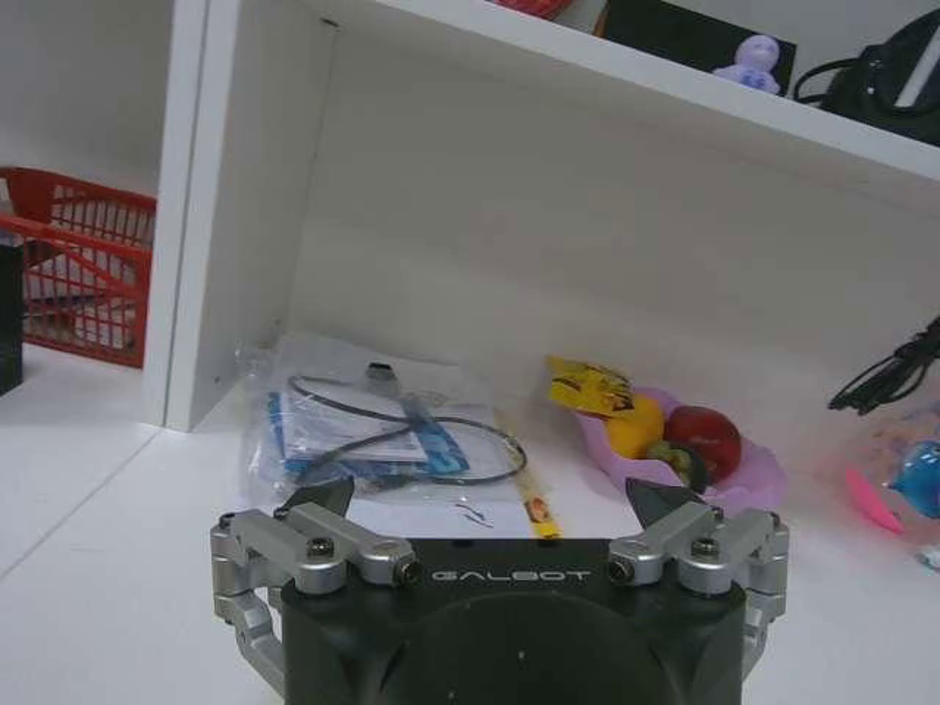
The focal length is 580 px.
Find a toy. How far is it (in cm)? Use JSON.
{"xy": [702, 429], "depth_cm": 56.4}
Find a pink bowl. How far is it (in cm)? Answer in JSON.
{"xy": [761, 495], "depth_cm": 50.9}
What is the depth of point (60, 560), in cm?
30.4
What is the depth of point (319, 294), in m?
0.630
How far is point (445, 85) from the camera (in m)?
0.552
